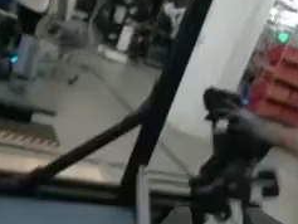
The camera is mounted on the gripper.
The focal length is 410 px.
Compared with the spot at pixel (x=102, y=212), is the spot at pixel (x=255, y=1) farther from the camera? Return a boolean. True
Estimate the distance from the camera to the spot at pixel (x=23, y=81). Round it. 1.3 metres.
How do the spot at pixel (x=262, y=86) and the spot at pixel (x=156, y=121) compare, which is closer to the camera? The spot at pixel (x=156, y=121).
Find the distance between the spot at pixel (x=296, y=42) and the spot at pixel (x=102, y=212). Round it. 4.8 metres.
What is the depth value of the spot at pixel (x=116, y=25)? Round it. 5.0 metres.
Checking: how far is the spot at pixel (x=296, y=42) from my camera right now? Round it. 5.1 metres.
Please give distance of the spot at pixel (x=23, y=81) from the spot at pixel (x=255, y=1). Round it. 3.8 metres.
